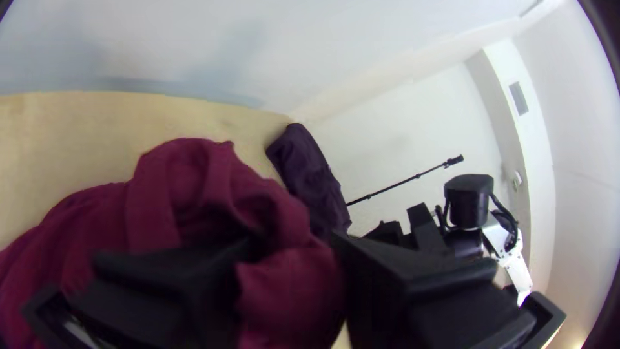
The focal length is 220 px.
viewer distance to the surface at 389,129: 1.55 metres
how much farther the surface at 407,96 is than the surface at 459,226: 1.25 metres
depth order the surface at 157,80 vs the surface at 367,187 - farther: the surface at 367,187
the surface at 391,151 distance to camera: 1.56 metres
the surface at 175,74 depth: 0.28 metres
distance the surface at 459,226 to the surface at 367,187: 1.50 metres
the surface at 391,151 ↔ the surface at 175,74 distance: 1.57 metres
